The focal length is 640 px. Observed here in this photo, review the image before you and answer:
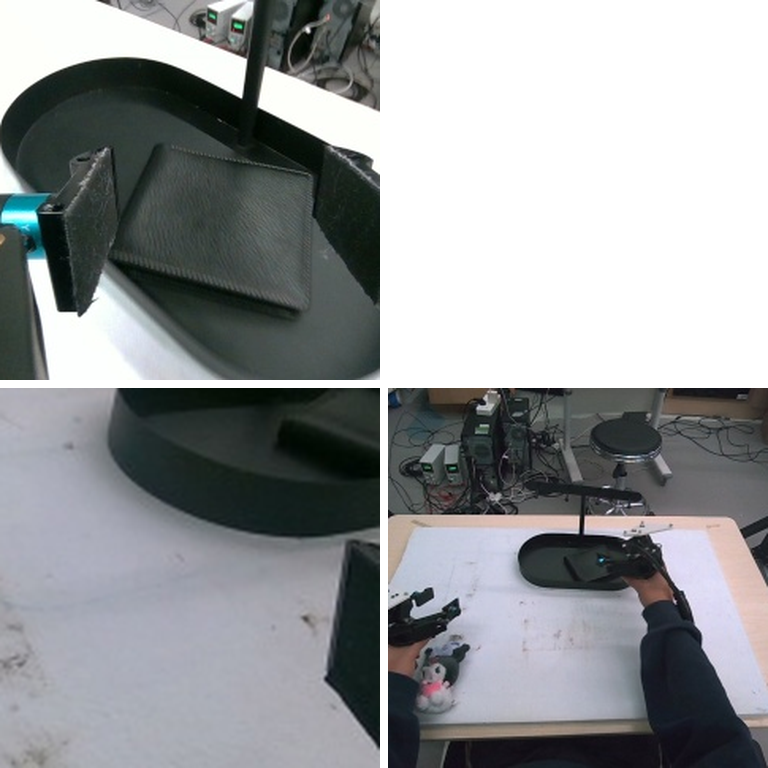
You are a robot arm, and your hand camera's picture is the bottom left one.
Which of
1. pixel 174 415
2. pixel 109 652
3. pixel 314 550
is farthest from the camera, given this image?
pixel 174 415

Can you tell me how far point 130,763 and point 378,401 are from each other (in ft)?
1.100

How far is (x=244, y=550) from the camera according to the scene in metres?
0.292

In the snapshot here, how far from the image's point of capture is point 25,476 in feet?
0.984

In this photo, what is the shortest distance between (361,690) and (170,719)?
11.0 cm

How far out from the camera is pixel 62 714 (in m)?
0.196

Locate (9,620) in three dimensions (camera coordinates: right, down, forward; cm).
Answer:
(-6.5, 1.5, 22.2)

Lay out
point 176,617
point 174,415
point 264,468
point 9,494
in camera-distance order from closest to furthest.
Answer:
point 176,617 < point 9,494 < point 264,468 < point 174,415

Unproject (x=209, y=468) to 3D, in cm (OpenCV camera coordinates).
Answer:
(0.7, -4.9, 28.8)

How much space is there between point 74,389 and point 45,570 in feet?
0.608

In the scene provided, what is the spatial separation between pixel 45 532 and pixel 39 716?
0.100 metres

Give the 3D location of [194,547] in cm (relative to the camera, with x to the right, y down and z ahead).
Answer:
(0.1, -1.3, 28.5)

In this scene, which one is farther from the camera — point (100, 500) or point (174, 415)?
point (174, 415)

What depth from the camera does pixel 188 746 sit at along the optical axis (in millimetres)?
199

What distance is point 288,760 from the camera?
0.671ft

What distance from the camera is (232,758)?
0.200 m

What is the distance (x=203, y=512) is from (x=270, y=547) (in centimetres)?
3.4

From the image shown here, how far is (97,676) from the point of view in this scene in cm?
21.2

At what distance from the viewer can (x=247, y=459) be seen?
36.3cm

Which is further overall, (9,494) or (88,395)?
(88,395)

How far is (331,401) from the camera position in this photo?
41.8cm

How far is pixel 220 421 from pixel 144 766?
0.258 meters

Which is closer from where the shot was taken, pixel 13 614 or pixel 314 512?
pixel 13 614
